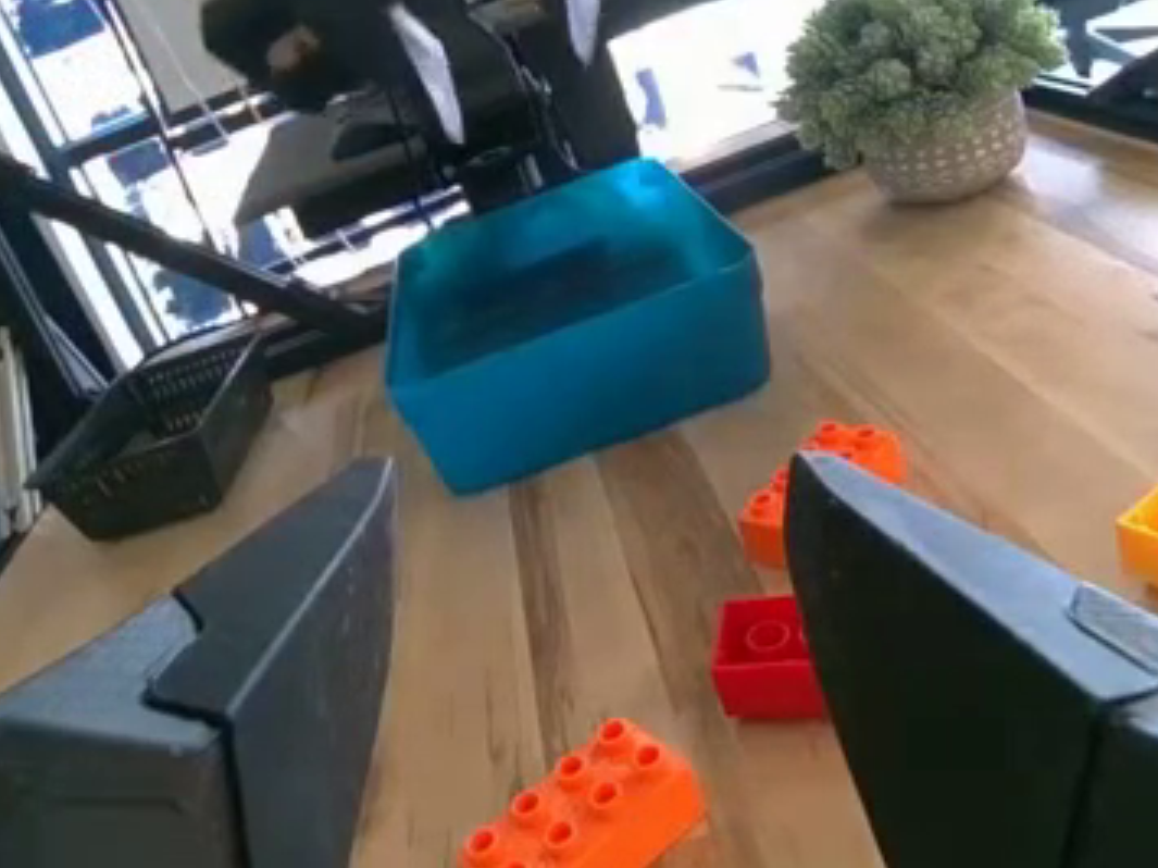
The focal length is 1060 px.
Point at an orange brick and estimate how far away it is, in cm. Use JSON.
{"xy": [761, 540], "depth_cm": 38.8}
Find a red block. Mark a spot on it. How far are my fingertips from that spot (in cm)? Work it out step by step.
Where the fingertips would meet: pixel (608, 497), depth ~ 10.9 cm
Red block: pixel (768, 690), depth ~ 31.3 cm
Ahead = object depth - fingertip depth = 31.3 - 10.9 = 20.4 cm
Right of the fingertips ~ 6.7 cm
Down from the fingertips ~ 9.2 cm
Straight-line distance = sqrt(ahead**2 + right**2 + down**2) = sqrt(20.4**2 + 6.7**2 + 9.2**2) = 23.4 cm
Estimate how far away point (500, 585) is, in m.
0.437
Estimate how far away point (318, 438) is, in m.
0.645
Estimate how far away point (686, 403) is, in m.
0.505
